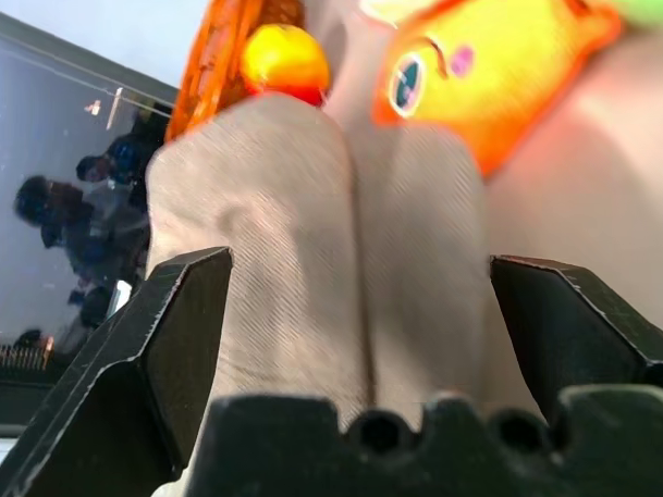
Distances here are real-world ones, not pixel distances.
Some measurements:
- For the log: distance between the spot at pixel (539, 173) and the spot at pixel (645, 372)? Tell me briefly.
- Around 8.9 centimetres.
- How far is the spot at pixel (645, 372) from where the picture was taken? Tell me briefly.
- It's 6.1 centimetres away.
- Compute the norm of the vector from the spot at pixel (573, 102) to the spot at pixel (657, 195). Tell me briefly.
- My estimate is 4.2 centimetres.
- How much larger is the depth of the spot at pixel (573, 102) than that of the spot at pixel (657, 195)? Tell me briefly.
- The spot at pixel (573, 102) is farther by 2.6 centimetres.
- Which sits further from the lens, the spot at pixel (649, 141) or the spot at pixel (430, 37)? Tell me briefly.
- That would be the spot at pixel (430, 37).
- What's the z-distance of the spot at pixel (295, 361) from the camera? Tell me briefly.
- The camera is 11.7 centimetres from the spot at pixel (295, 361).
